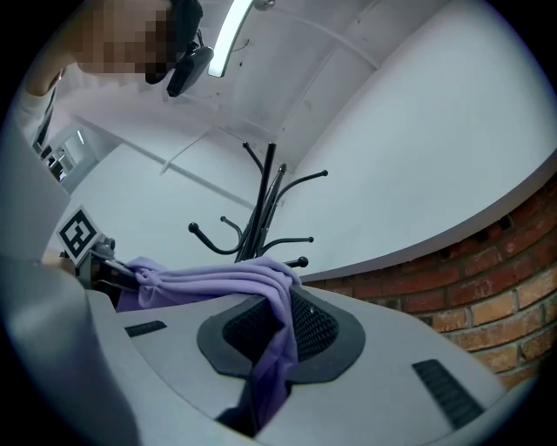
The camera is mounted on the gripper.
range to pixel 346,109 - 3 feet.
relative depth pixel 214,111 wrt pixel 392,279 - 4 feet.
nearest to cam (pixel 365,138|pixel 233,203) - Pixel 365,138.
pixel 192,126 z-depth - 5 feet.
viewer distance to pixel 286,213 - 4 feet.
pixel 365,138 to pixel 233,203 straight line - 4 feet.
